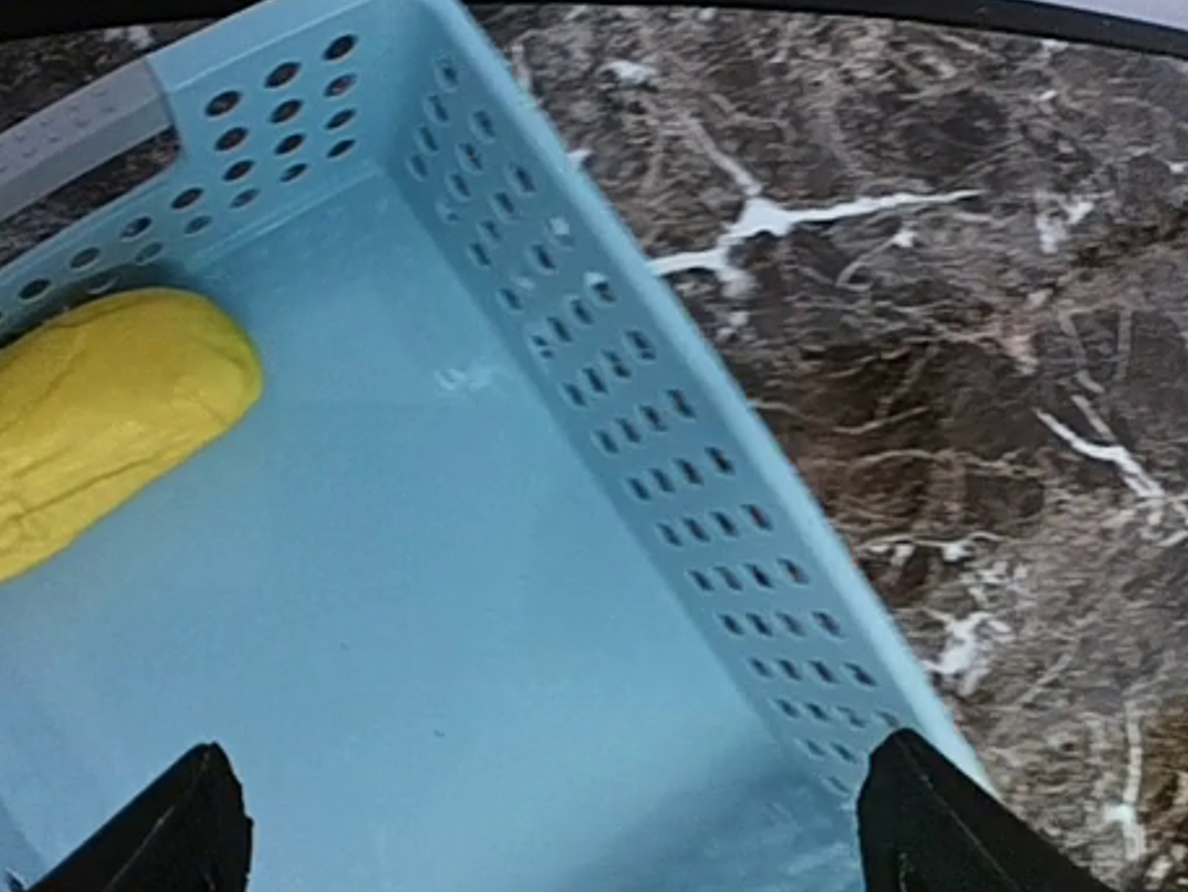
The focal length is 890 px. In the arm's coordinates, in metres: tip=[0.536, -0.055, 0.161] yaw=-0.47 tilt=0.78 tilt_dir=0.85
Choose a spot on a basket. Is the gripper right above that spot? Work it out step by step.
Basket: pixel (539, 661)
Where the gripper would land: (429, 693)
Error right in the picture: about 0.029 m
Error up in the picture: about 0.008 m
Picture right, in the arm's axes = (cos(yaw), sin(yaw)) = (cos(-0.47), sin(-0.47)) = (0.892, -0.453)
Picture up, in the arm's axes = (-sin(yaw), cos(yaw)) = (0.453, 0.892)
Move = error right * picture right + error up * picture up = 0.029 * (0.892, -0.453) + 0.008 * (0.453, 0.892) = (0.029, -0.006) m
New position = tip + move = (0.536, -0.055) + (0.029, -0.006) = (0.565, -0.061) m
Distance to move = sqrt(0.029^2 + (-0.006)^2) = 0.030 m
Lined up (within 0.02 m)? 0.030 >= 0.02, so no
